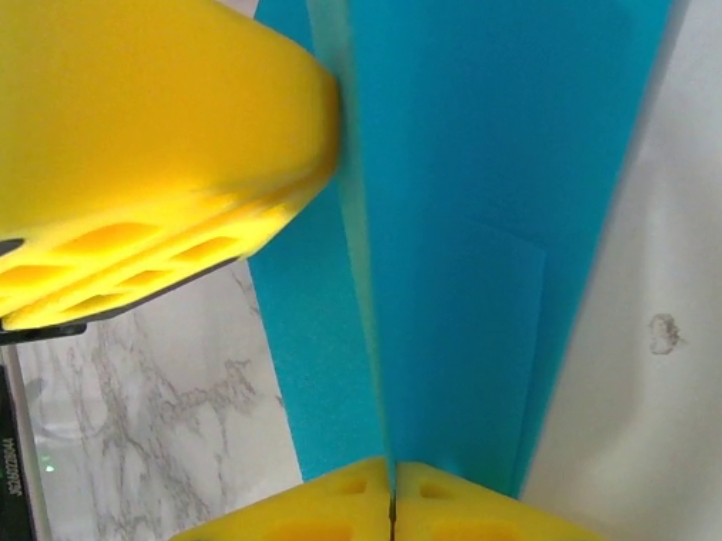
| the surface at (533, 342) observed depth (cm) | 8 |
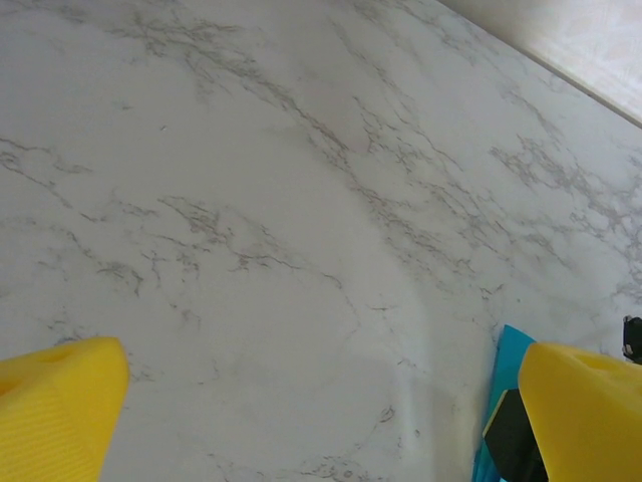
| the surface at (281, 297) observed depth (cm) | 26 |
